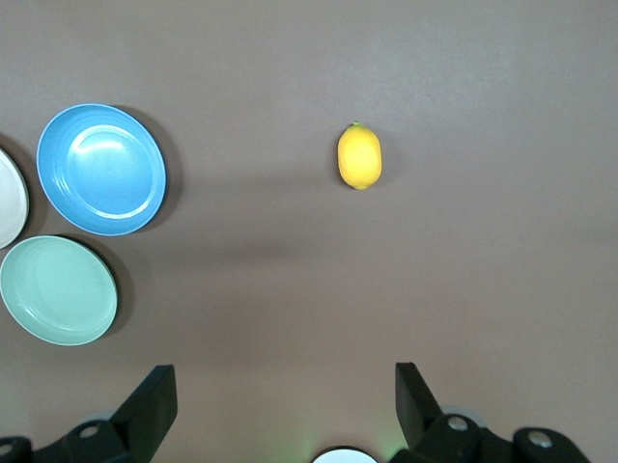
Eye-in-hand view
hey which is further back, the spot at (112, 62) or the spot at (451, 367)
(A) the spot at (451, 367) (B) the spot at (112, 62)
A

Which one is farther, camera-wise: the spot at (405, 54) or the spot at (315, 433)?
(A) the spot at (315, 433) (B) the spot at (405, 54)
A

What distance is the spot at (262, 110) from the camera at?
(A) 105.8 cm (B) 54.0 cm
B

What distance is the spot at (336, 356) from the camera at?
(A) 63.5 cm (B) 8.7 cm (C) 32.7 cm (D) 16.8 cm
A

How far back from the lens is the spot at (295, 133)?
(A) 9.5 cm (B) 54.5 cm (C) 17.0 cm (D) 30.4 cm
B

